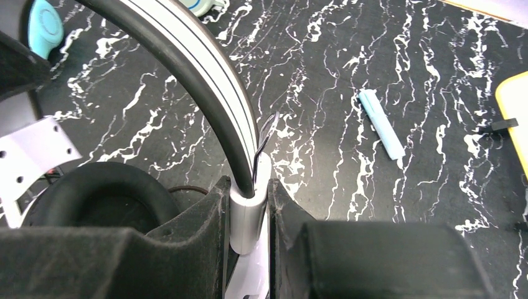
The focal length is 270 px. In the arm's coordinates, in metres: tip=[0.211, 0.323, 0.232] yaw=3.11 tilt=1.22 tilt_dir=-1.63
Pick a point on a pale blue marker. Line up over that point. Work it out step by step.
Pale blue marker: pixel (369, 99)
Where the gripper would land: (250, 184)
Error right in the picture ~ 0.187 m
Error up in the picture ~ 0.181 m
Picture right, in the arm's axes = (cos(yaw), sin(yaw)) = (cos(3.11), sin(3.11)) = (-1.000, 0.032)
Picture up, in the arm's axes = (-sin(yaw), cos(yaw)) = (-0.032, -1.000)
Move = error right * picture right + error up * picture up = 0.187 * (-1.000, 0.032) + 0.181 * (-0.032, -1.000) = (-0.193, -0.175) m
New position = tip + move = (0.211, 0.323) + (-0.193, -0.175) = (0.018, 0.148) m
Distance to move = sqrt((-0.193)**2 + (-0.175)**2) = 0.261 m
Lined up before the move (within 0.02 m)? 0.261 >= 0.02, so no
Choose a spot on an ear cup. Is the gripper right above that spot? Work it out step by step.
Ear cup: pixel (127, 200)
Where the gripper would land: (250, 184)
Error right in the picture ~ -0.094 m
Error up in the picture ~ 0.002 m
Picture right, in the arm's axes = (cos(yaw), sin(yaw)) = (cos(3.11), sin(3.11)) = (-1.000, 0.032)
Picture up, in the arm's axes = (-sin(yaw), cos(yaw)) = (-0.032, -1.000)
Move = error right * picture right + error up * picture up = -0.094 * (-1.000, 0.032) + 0.002 * (-0.032, -1.000) = (0.094, -0.005) m
New position = tip + move = (0.211, 0.323) + (0.094, -0.005) = (0.305, 0.318) m
Distance to move = sqrt(0.094**2 + (-0.005)**2) = 0.094 m
Lined up (within 0.02 m)? 0.094 >= 0.02, so no
